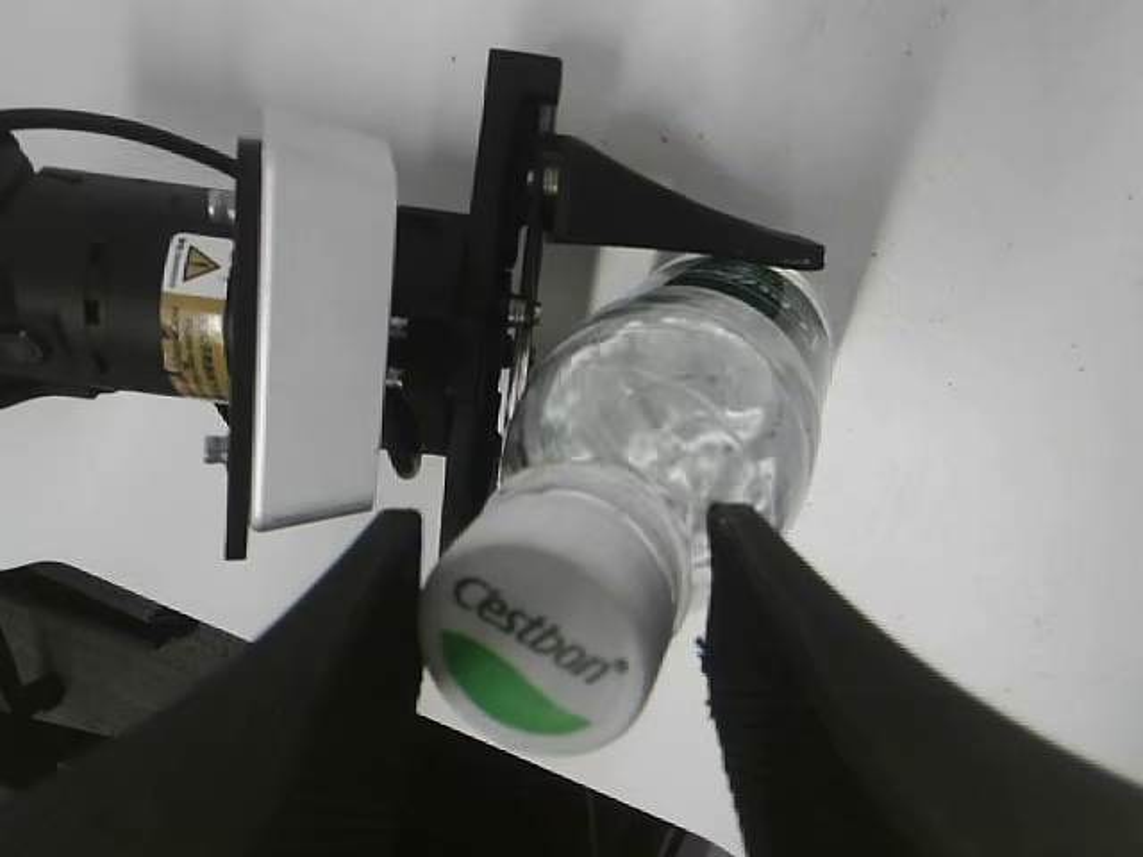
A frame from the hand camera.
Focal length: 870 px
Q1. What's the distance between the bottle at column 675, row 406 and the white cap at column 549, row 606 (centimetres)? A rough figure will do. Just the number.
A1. 6

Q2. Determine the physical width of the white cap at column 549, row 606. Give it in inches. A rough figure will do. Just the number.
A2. 1

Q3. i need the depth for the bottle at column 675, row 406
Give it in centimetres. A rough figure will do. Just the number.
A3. 15

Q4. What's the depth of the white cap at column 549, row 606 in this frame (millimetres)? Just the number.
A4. 102

